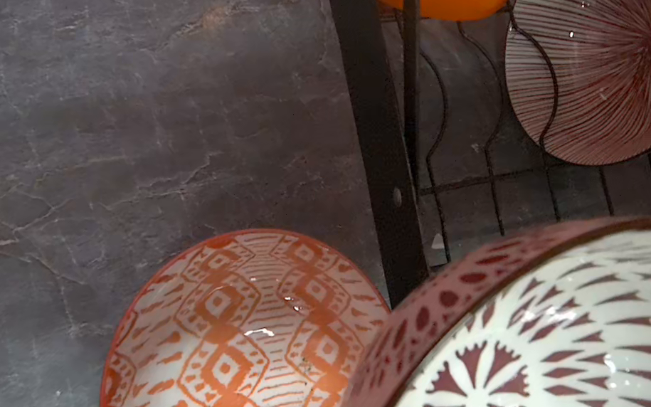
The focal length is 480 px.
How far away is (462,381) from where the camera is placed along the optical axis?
0.430 ft

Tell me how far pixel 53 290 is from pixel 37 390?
1.65 inches

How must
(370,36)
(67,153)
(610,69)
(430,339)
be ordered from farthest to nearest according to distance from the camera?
(610,69), (67,153), (370,36), (430,339)

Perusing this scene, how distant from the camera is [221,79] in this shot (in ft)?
0.850

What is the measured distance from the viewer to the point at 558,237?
0.277ft

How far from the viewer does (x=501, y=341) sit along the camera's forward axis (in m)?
0.131

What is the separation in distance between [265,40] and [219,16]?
0.027 metres

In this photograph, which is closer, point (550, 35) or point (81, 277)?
point (81, 277)

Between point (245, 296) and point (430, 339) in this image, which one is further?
point (245, 296)

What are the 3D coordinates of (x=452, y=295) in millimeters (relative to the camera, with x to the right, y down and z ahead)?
(22, 15, 82)

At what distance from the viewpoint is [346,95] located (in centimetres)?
27.2

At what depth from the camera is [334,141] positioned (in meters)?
0.266

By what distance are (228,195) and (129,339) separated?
8.9 centimetres

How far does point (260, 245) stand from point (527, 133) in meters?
0.168

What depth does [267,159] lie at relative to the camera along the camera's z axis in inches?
10.08

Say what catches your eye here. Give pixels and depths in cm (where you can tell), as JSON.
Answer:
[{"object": "orange-patterned bowl", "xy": [229, 394], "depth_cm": 22.1}, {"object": "dish rack", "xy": [358, 60]}]

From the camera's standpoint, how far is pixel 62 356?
218mm

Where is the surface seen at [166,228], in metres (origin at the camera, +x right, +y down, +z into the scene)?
(-0.079, 0.012, 0.238)
